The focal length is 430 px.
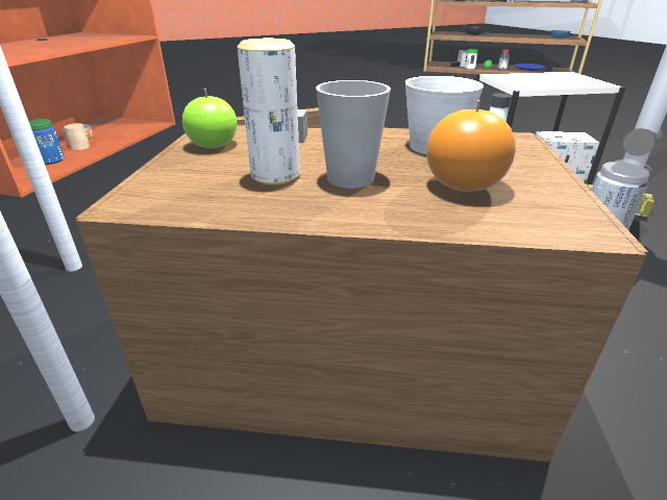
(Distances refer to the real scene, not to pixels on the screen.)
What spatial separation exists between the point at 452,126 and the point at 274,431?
398 mm

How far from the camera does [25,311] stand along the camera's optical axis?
426 millimetres

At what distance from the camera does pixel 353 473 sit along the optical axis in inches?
18.98

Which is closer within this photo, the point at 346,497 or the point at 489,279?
the point at 489,279

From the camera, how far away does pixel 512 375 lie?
42.8 cm

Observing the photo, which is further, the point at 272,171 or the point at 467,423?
the point at 467,423

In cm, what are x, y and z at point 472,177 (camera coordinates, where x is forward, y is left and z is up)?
(40.3, -13.0, 6.8)

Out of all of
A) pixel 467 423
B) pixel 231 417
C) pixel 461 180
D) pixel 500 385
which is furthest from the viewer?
pixel 231 417

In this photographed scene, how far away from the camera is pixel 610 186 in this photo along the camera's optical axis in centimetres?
84.5

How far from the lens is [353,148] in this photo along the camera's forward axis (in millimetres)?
418

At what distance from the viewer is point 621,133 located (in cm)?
152.2

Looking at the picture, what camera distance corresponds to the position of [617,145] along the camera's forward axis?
4.656 ft

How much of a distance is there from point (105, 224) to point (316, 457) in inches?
13.34

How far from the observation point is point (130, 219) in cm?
38.9

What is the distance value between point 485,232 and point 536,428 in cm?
24.5

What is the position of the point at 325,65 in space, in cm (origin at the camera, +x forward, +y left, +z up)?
(265.7, 4.8, 113.7)
